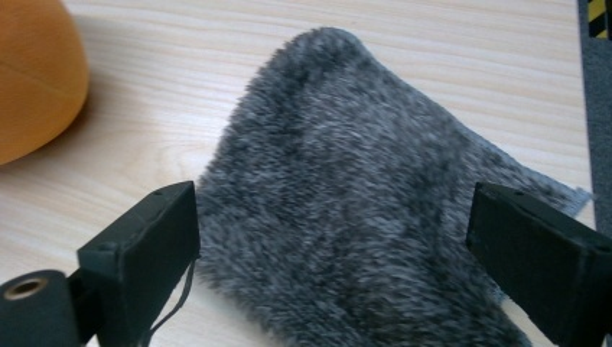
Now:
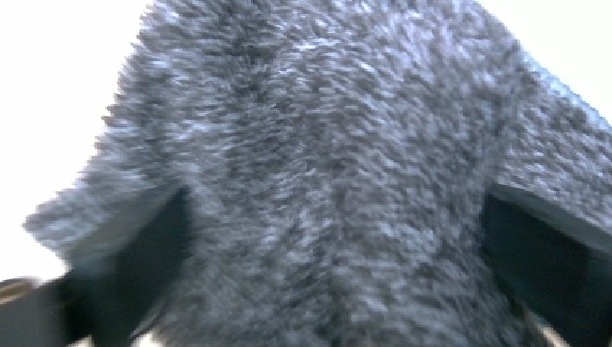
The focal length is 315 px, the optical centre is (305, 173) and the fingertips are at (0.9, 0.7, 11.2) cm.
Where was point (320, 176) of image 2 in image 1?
[334, 201]
